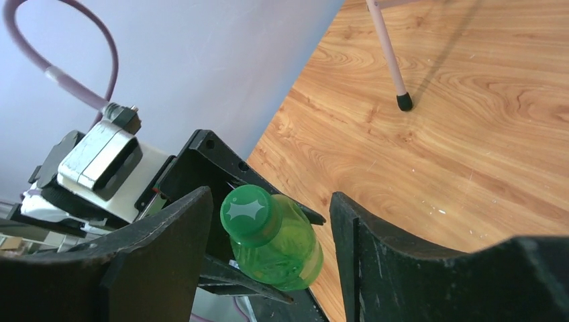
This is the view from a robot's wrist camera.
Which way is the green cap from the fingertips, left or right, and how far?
left 0.9 cm
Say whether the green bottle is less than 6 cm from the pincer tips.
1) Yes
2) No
1
